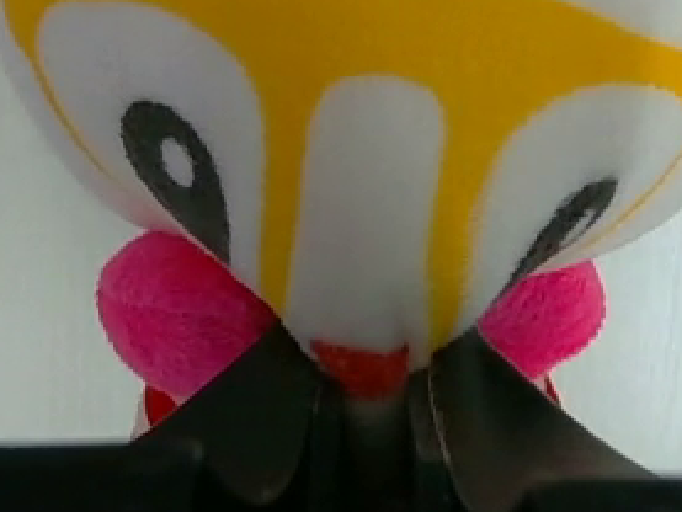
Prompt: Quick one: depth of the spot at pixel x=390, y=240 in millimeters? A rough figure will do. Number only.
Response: 98

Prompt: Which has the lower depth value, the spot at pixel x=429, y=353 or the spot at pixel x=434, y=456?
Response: spot at pixel x=434, y=456

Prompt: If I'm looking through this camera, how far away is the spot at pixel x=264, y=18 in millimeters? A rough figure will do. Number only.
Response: 91

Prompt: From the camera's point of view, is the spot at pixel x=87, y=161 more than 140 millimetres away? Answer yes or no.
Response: No.

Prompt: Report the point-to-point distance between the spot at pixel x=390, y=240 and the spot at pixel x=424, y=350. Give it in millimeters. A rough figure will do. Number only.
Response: 13

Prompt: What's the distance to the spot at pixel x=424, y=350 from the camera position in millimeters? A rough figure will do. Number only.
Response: 102

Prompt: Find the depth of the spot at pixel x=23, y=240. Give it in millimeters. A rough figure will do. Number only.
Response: 297

